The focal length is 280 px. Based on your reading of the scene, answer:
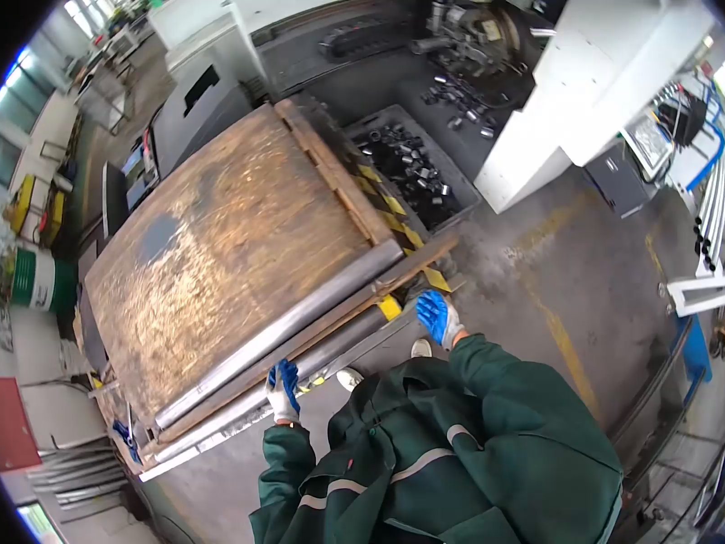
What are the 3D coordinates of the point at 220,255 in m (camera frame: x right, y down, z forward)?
(-0.448, -0.054, 0.795)

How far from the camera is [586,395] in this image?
46.66 inches

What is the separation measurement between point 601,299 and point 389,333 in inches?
60.65

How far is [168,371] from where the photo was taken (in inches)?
28.87

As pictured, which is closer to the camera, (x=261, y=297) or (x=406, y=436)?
(x=406, y=436)

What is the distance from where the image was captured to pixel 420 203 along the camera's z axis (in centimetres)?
146.0

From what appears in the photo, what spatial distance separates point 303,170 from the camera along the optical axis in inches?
31.92

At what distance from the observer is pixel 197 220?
79.8 centimetres

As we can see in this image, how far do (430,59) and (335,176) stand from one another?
40.77 inches

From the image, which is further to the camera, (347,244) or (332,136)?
(332,136)

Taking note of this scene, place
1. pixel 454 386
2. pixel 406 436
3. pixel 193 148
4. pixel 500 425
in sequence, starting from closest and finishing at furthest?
pixel 500 425 → pixel 406 436 → pixel 454 386 → pixel 193 148

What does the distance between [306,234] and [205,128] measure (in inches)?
28.84

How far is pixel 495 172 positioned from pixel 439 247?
61.1cm

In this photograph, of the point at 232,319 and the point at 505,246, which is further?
the point at 505,246

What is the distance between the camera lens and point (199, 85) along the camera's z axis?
922 mm

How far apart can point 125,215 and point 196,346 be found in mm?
920

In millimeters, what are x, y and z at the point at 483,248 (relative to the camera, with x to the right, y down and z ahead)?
(663, -136, 1431)

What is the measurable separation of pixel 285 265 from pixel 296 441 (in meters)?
0.484

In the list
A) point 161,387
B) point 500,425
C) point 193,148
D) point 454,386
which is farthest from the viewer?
point 193,148

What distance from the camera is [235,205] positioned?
80.1 centimetres

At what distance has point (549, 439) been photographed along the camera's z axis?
172mm

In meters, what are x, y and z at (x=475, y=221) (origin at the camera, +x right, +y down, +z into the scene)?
(0.646, -0.299, 1.500)

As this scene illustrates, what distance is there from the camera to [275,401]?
0.519 metres
